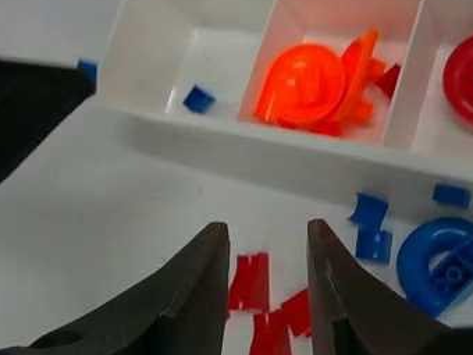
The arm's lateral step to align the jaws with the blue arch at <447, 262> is 7.8 cm to the right.
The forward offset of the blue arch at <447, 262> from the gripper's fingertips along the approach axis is 4.2 cm.
